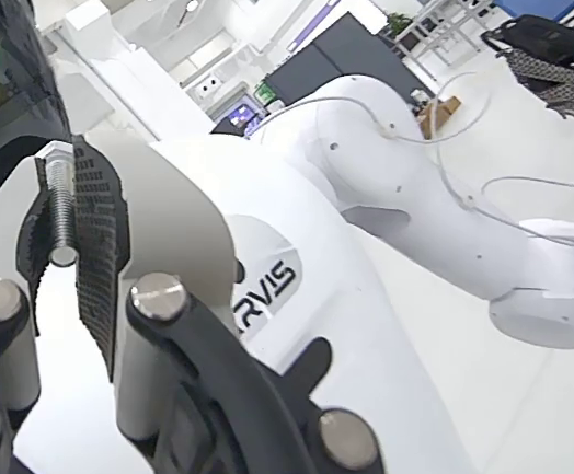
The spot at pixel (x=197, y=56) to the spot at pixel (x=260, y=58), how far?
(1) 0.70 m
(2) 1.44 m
(1)
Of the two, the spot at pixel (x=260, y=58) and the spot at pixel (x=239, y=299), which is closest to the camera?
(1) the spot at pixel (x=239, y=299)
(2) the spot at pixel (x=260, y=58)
(1)
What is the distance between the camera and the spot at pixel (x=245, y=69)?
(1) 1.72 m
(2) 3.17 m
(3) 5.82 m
(3)
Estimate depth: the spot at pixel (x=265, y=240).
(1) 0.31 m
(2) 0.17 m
(1)
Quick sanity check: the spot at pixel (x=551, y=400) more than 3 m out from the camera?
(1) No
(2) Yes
(1)
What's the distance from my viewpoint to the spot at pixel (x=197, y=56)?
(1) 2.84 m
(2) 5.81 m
(2)
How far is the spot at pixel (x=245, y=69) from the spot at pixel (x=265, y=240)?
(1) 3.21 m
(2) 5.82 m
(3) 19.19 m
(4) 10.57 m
(2)
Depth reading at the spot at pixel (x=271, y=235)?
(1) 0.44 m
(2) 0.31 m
(2)
